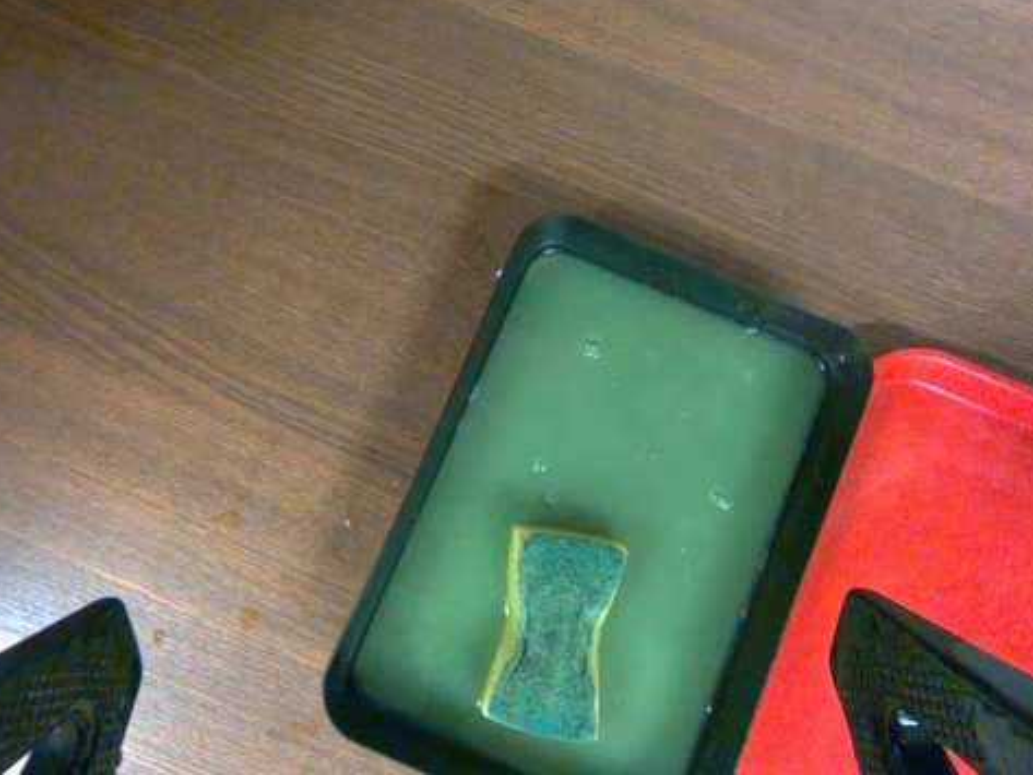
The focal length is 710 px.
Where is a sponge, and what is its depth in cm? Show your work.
Location: (564, 564)
Opposite edges: (504, 626), (597, 641)
Size in pixels = √((597 − 504)² + (641 − 626)²) = 94 px
Actual size ≈ 4.4 cm
Depth = focal length × actual size / size in pixels = 710 × 4.4 / 94 = 33.2 cm
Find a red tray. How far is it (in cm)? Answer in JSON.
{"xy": [1005, 520], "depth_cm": 37.2}
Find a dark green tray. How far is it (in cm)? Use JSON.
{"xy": [374, 728], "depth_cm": 33.9}
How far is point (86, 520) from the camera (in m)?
0.370
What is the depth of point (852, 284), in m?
0.397
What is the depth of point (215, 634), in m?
0.362
